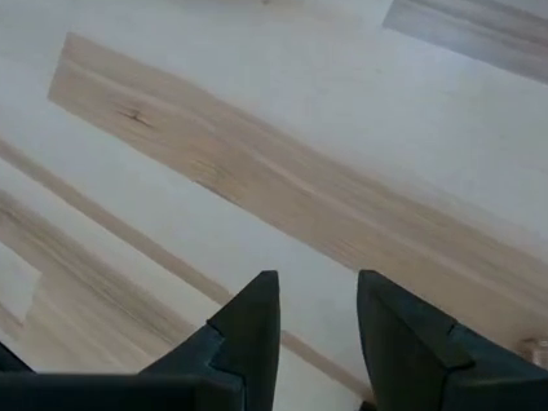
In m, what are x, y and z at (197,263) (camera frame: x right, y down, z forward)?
(-0.036, 0.027, 0.196)

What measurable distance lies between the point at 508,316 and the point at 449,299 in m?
0.02

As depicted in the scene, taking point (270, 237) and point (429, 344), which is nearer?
point (429, 344)

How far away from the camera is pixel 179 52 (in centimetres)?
19.8

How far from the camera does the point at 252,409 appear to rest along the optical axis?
0.07 metres

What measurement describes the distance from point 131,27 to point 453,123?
156mm

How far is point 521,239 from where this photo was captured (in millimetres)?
148

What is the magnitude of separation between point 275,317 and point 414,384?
31mm

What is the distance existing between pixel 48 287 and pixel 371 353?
0.670 ft

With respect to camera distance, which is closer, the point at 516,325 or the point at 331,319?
the point at 516,325

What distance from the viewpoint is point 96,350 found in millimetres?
220

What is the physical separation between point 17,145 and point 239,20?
0.15m

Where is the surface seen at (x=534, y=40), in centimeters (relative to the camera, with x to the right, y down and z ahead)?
(9.0, -5.7, 14.6)

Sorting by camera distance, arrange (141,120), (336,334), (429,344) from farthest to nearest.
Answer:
(141,120), (336,334), (429,344)

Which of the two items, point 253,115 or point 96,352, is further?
point 96,352

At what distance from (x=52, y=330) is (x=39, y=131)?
0.361 feet

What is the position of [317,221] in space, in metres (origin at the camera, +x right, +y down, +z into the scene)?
(0.018, 0.007, 0.175)

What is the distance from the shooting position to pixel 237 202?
0.19 m

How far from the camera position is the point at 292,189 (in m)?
0.18

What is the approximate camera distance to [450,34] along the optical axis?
15.5 centimetres

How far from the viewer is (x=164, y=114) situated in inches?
7.93

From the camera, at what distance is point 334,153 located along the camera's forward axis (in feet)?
0.56

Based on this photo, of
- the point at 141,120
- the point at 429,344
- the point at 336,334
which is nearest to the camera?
the point at 429,344
